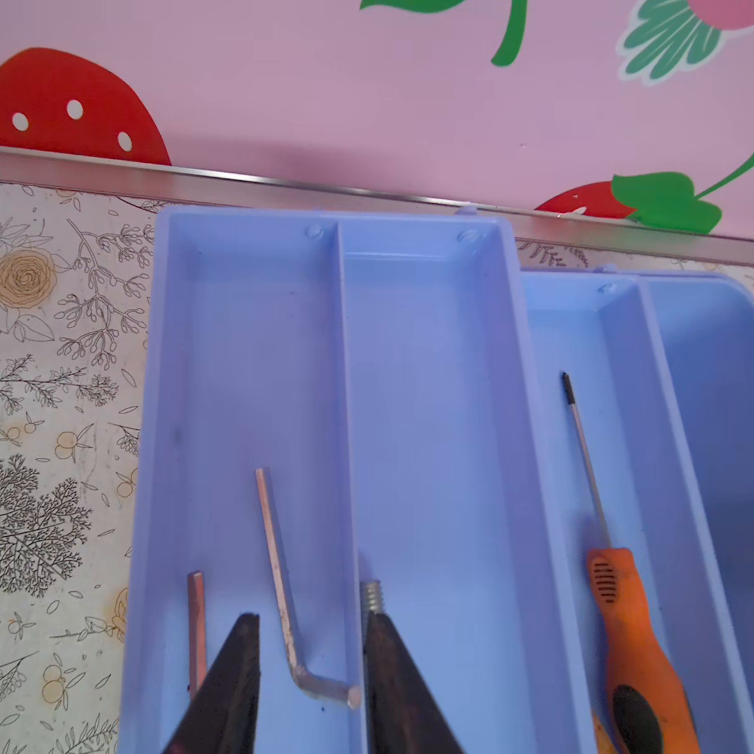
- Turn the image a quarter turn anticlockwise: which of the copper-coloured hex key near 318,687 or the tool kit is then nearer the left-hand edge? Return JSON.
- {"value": "the tool kit"}
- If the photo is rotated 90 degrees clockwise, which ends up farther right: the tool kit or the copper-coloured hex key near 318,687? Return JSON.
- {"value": "the tool kit"}
